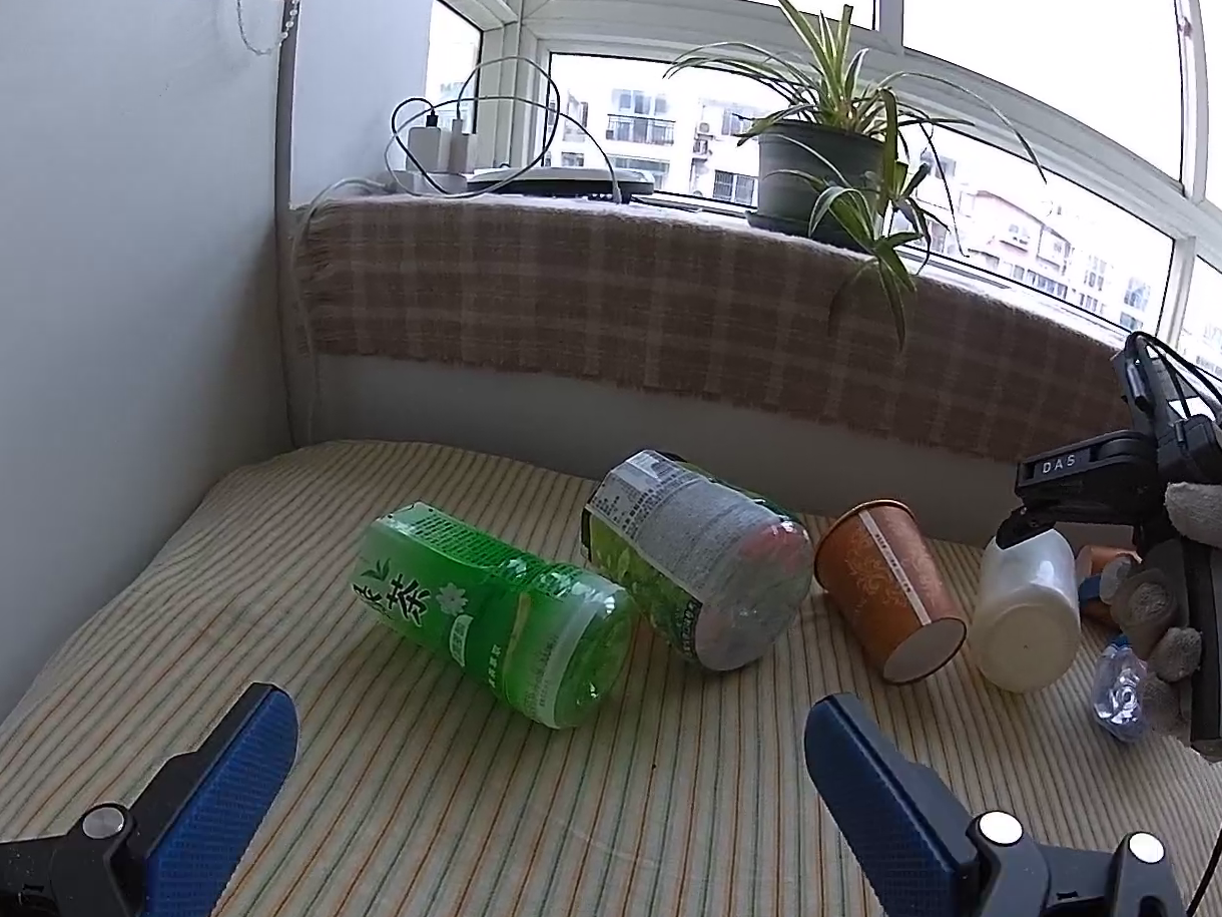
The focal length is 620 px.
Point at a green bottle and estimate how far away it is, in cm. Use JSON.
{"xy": [540, 629], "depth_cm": 22.5}
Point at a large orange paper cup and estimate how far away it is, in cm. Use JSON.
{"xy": [879, 575], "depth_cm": 28.3}
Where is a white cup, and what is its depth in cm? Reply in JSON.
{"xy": [1024, 634], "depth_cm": 25.4}
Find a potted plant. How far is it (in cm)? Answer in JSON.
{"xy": [845, 118], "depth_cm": 42.8}
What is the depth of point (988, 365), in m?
0.383
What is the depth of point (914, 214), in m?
0.331
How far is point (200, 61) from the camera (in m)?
0.288
